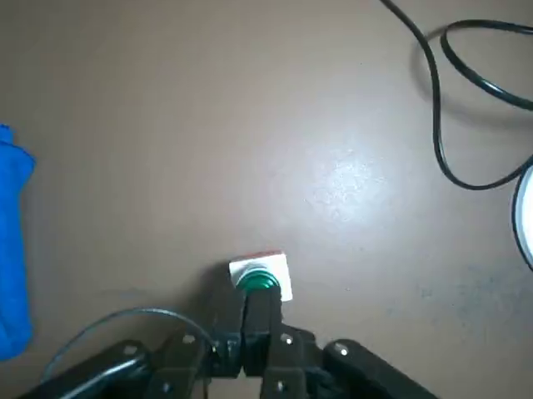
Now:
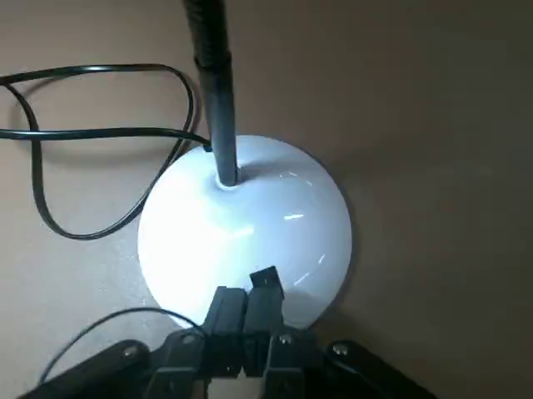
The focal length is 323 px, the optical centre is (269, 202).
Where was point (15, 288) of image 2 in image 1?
[413, 216]
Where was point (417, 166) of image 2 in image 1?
out of view
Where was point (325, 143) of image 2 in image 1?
out of view
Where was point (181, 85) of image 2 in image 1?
out of view
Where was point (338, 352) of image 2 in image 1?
on the gripper
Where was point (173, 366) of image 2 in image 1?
on the gripper
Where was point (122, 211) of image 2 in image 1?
[501, 172]
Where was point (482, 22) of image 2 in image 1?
out of view
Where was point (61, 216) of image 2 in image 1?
[451, 164]
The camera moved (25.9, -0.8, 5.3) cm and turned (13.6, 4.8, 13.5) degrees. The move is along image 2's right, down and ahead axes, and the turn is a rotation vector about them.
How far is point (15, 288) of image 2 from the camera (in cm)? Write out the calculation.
In image 1: (413, 216)
Lens distortion: small
Without the rotation = (413, 216) rotated by (-13.6, -4.8, -13.5) degrees = (393, 261)
Shift in x = 393 - 15 = 378 px
Pixels from centre = 393 - 269 = 124 px
Depth = (focal length · move right - pixels from centre · move ahead) / shift = (323 · 25.9 - 124 · 5.3) / 378 = (8365.7 - 657.2) / 378 = 7708.5 / 378 = 20.4 cm
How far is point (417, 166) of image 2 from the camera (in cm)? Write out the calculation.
In image 1: out of view, so can't triangulate
Estimated depth ≈ 23.9 cm
